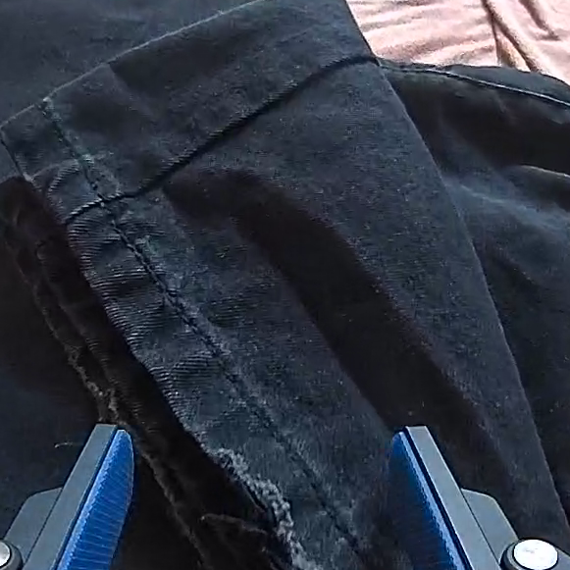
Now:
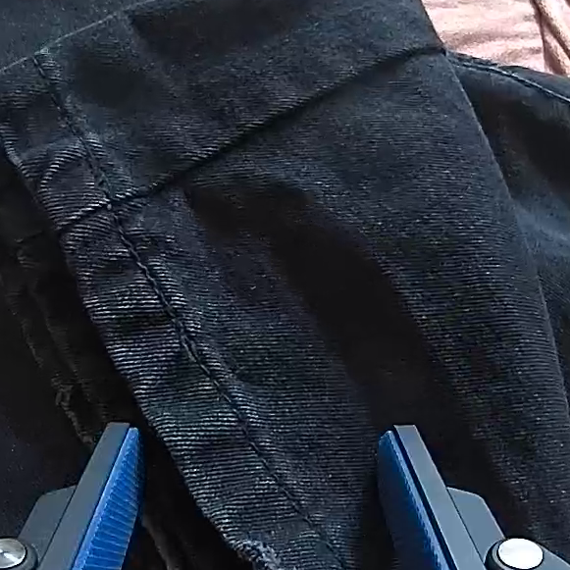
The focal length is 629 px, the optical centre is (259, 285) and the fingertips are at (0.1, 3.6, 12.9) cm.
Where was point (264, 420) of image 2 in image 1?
[236, 355]
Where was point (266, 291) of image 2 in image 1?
[233, 256]
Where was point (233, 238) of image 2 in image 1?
[206, 220]
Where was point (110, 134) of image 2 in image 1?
[102, 154]
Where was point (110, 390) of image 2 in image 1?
[110, 344]
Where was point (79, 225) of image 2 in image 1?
[79, 218]
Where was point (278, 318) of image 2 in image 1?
[244, 275]
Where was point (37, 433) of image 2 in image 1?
[57, 389]
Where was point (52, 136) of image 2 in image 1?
[56, 159]
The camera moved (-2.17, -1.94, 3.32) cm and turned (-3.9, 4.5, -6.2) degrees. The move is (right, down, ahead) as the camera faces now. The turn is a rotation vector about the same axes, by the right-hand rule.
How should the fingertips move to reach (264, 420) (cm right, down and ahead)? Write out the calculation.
Same point in image 1: (236, 355)
Lens distortion: small
Corrected for the turn = (236, 355) rotated by (3.9, -4.5, 6.2) degrees = (181, 307)
Disparity in y = 307 − 420 = -113 px
Pixels from centre = 307 − 285 = 22 px
Depth = (focal length × move down − pixels from centre × move ahead) ÷ disparity = (629 × (-1.94) − 22 × 3.32) ÷ (-113) = (-1220.26 − 73.04) ÷ (-113) = -1293.3 ÷ (-113) = 11.4 cm
Right of the camera = (x − centre x) × depth ÷ focal length = (264 − 259) × 11.4 ÷ 629 = 0.1 cm
Down from the camera = (y − centre y) × depth ÷ focal length = (420 − 285) × 11.4 ÷ 629 = 2.4 cm
Offset = (right, down, depth) − fingertips = (0.1, 2.4, 11.4) − (0.1, 3.6, 12.9) = (0.0, -1.2, -1.5) cm
If I closed now, would that point be between the fingertips? maybe
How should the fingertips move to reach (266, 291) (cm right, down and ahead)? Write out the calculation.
Same point in image 1: (233, 256)
Lens distortion: small
Corrected for the turn = (233, 256) rotated by (3.9, -4.5, 6.2) degrees = (189, 207)
Disparity in y = 207 − 291 = -84 px
Pixels from centre = 207 − 285 = -78 px
Depth = (focal length × move down − pixels from centre × move ahead) ÷ disparity = (629 × (-1.94) − (-78) × 3.32) ÷ (-84) = (-1220.26 − (-258.96)) ÷ (-84) = -961.3 ÷ (-84) = 11.4 cm
Right of the camera = (x − centre x) × depth ÷ focal length = (266 − 259) × 11.4 ÷ 629 = 0.1 cm
Down from the camera = (y − centre y) × depth ÷ focal length = (291 − 285) × 11.4 ÷ 629 = 0.1 cm
Offset = (right, down, depth) − fingertips = (0.1, 0.1, 11.4) − (0.1, 3.6, 12.9) = (0.0, -3.5, -1.5) cm
If I closed now, would that point be between the fingertips? no
